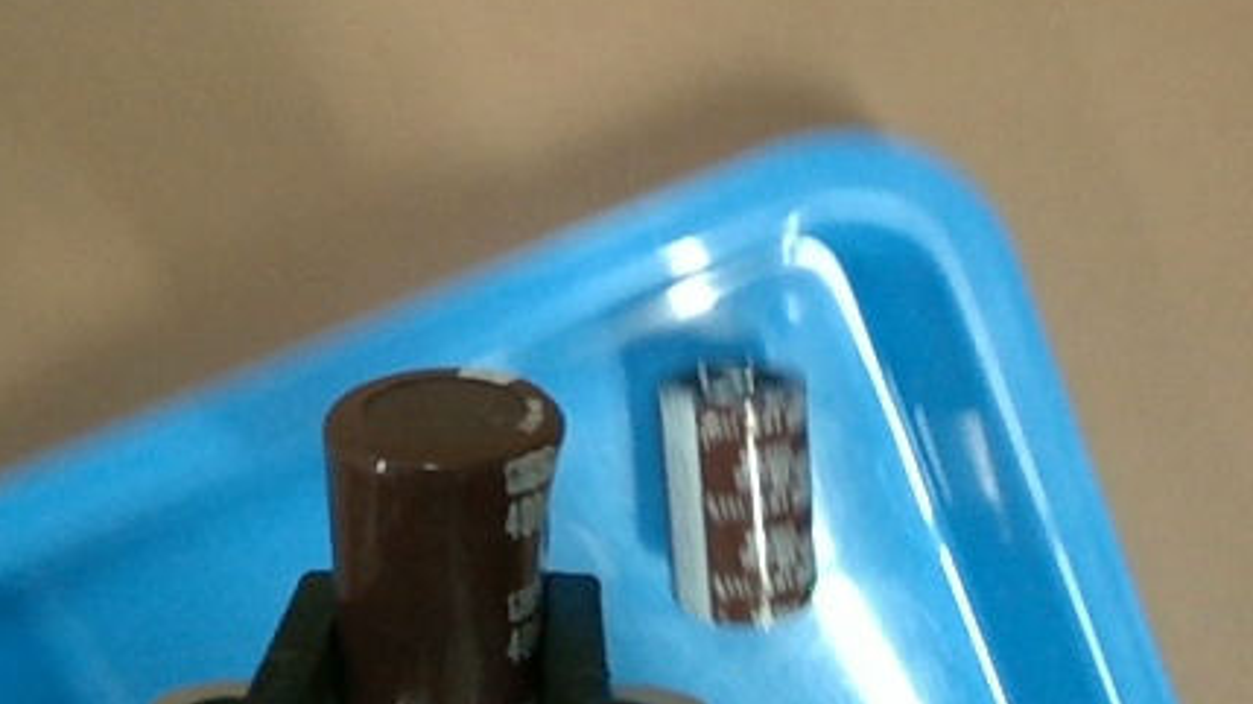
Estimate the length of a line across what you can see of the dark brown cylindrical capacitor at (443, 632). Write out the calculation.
Physical size ~ 2.4 cm
Opposite edges: (340, 632), (538, 632)
Size in pixels = 538 - 340 = 198 px
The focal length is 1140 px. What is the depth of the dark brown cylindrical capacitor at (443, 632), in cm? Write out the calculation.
Distance = focal length * physical size / size in pixels = 1140 * 2.4 / 198 = 13.8 cm
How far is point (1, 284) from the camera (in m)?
0.234
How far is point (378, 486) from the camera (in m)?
0.127
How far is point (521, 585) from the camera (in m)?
0.133
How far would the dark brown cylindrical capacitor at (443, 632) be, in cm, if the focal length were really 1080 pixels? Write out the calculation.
Distance = focal length * physical size / size in pixels = 1080 * 2.4 / 198 = 13.1 cm
